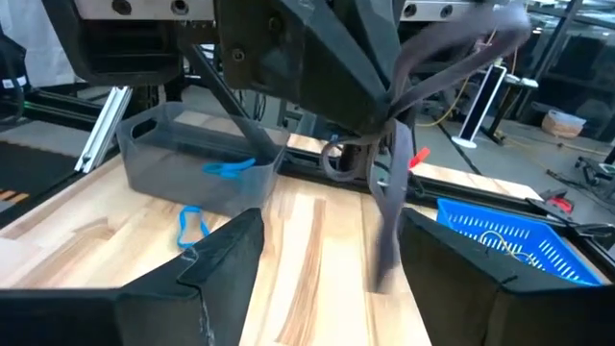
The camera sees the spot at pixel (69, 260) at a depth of 11.3 in.
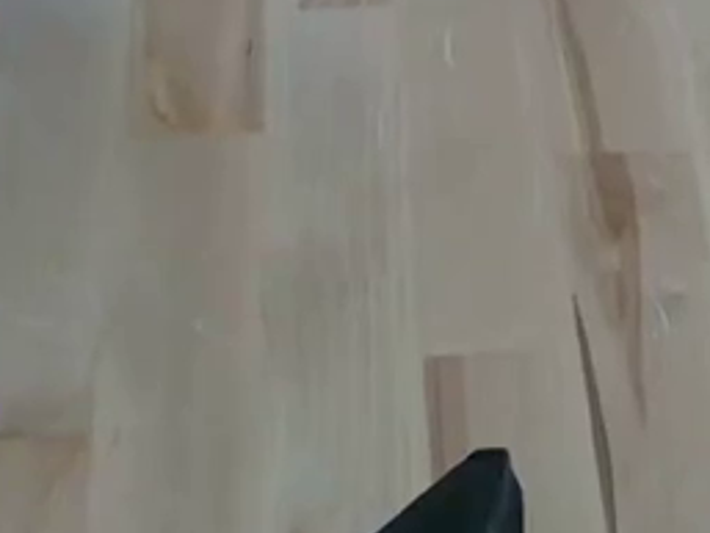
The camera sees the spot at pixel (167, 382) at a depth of 10.1 in.
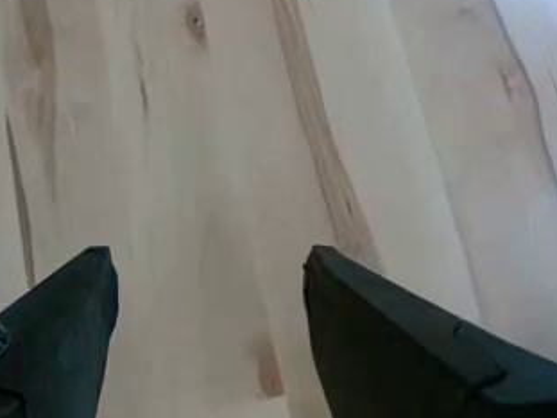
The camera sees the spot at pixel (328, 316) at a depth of 3.9 in.
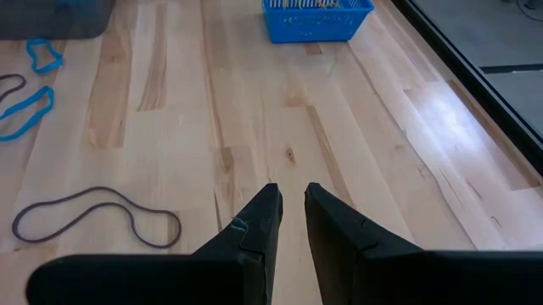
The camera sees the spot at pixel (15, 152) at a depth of 10.7 in.
